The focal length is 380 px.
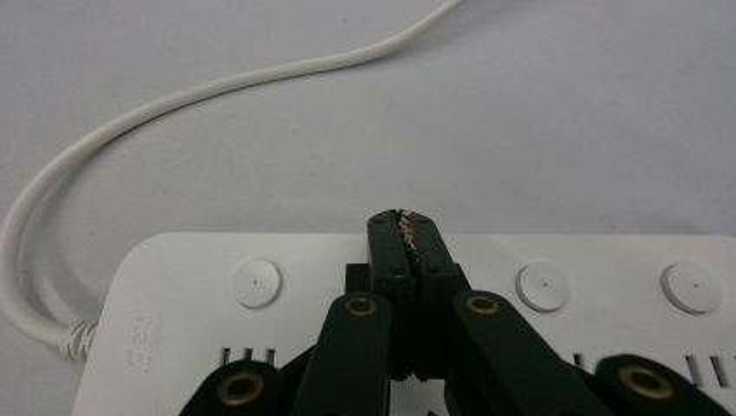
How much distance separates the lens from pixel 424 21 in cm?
18.3

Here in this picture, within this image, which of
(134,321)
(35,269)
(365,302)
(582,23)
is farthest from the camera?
(582,23)

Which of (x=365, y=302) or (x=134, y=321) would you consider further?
(x=134, y=321)

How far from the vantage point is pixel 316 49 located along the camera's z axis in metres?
0.193

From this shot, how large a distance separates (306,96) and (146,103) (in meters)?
0.078

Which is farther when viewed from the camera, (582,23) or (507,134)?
(582,23)

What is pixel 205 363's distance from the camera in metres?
0.104

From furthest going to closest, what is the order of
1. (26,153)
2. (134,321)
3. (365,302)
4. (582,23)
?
(582,23) → (26,153) → (134,321) → (365,302)

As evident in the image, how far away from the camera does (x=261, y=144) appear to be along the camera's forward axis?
0.169 metres

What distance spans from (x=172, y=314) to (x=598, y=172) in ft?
0.551

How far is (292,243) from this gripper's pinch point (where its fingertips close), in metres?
0.033

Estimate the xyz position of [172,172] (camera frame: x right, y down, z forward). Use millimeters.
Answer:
(-85, -15, 165)

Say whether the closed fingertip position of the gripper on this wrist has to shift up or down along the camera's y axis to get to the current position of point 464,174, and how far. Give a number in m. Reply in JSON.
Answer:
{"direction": "up", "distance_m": 0.021}

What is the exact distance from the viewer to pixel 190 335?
107mm

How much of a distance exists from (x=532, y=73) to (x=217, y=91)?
0.151 m

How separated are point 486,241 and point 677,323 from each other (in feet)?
0.182

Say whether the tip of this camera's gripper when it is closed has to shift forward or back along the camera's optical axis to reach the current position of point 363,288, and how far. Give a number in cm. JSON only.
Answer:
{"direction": "back", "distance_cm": 2.9}

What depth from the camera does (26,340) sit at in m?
0.137

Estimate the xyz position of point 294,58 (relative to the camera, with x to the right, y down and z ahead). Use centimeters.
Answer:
(-3.7, -7.6, 19.1)

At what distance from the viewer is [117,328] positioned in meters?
0.109

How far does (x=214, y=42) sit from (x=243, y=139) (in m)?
0.067

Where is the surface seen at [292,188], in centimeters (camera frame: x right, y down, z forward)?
(-3.2, -0.8, 16.0)

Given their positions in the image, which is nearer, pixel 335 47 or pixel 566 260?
pixel 566 260

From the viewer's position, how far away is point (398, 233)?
0.290 ft

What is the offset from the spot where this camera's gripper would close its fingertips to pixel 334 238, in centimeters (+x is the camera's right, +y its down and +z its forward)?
(-1.9, 0.3, 0.6)

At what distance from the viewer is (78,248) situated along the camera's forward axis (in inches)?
5.97

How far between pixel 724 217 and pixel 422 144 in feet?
0.402
